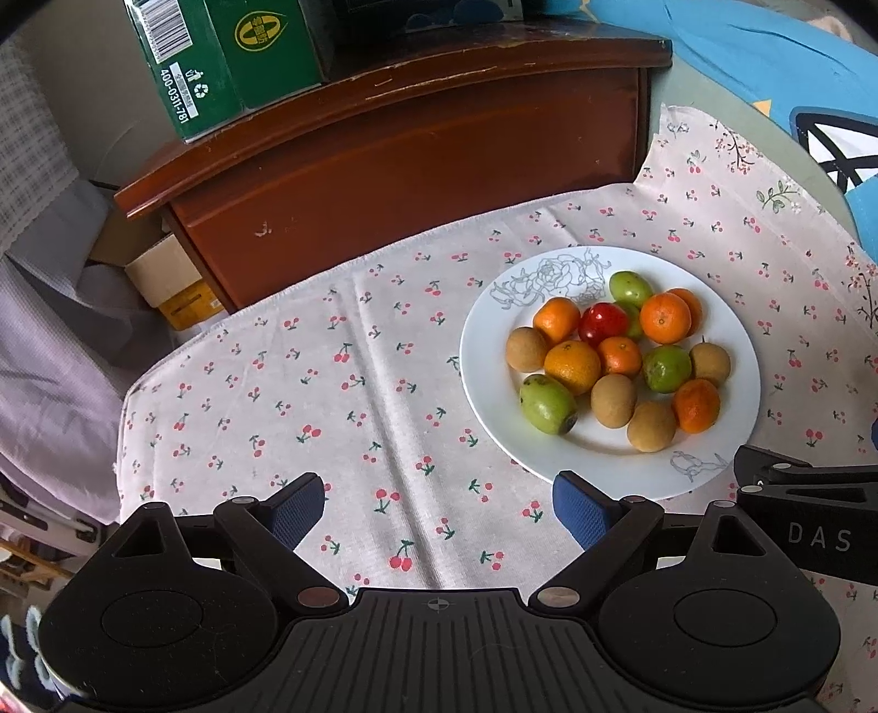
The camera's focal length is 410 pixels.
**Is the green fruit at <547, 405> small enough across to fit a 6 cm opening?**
Yes.

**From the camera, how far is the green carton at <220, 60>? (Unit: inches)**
7.1 in.

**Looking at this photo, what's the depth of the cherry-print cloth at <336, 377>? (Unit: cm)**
29.0 cm.

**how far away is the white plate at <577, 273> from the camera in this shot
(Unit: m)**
0.294 m.

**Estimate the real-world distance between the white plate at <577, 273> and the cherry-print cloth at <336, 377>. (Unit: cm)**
19.7 cm.

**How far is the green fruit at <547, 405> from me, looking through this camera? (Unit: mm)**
211 mm.

